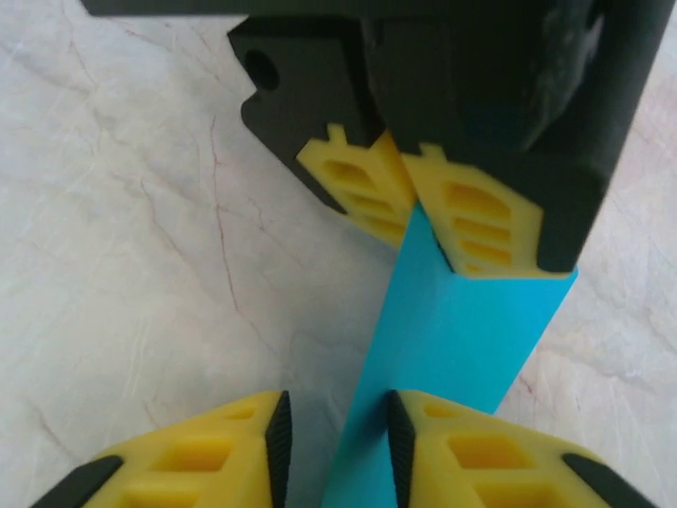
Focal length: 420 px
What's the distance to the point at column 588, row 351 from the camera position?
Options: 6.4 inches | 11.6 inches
6.4 inches
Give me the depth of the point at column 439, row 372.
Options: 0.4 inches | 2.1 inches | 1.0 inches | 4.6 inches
4.6 inches
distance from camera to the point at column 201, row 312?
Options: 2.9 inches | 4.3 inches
4.3 inches
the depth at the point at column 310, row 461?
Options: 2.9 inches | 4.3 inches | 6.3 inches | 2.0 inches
4.3 inches
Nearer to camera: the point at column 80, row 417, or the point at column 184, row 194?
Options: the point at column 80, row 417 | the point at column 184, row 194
the point at column 80, row 417
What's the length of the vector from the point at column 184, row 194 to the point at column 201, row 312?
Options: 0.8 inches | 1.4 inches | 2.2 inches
1.4 inches
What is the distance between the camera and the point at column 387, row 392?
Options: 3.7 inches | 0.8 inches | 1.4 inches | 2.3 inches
3.7 inches
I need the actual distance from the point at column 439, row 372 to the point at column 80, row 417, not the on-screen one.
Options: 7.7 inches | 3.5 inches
3.5 inches
